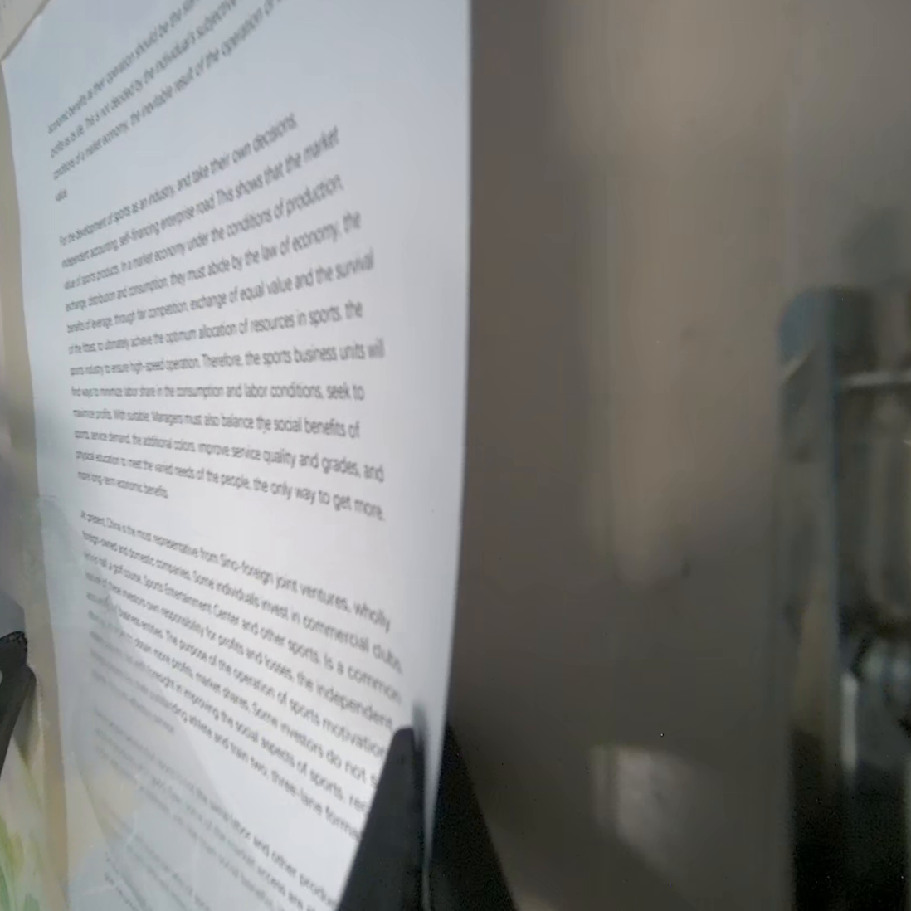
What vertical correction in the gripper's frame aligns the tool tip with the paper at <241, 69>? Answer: Up by 9.8cm
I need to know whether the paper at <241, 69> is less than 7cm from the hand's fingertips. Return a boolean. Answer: False
